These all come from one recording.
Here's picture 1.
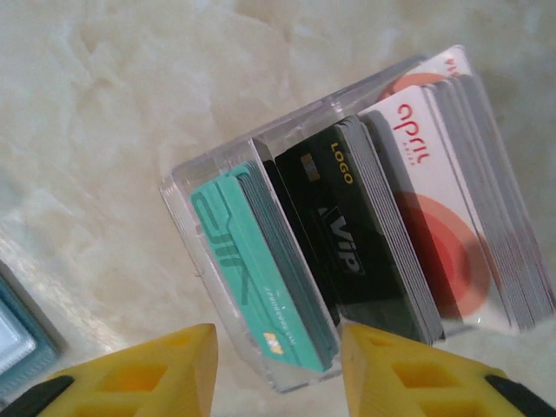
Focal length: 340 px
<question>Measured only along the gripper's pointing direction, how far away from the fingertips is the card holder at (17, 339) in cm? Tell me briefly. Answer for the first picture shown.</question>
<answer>5 cm or so.</answer>
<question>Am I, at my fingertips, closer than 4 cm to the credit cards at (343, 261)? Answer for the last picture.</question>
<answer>no</answer>
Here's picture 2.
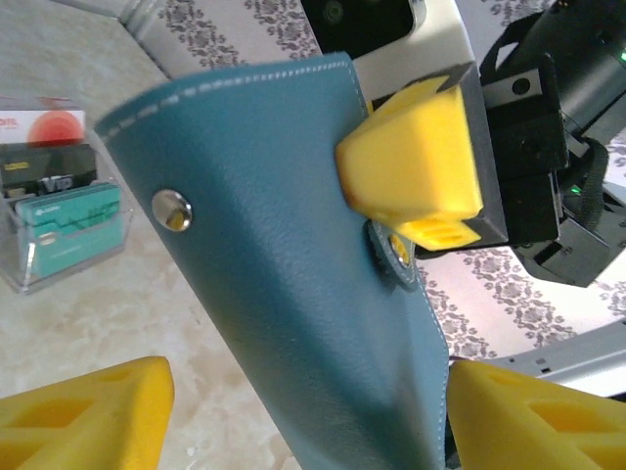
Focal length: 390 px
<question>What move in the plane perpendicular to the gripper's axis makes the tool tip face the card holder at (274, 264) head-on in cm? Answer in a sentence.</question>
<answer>Adjust 1 cm left and 4 cm up.</answer>
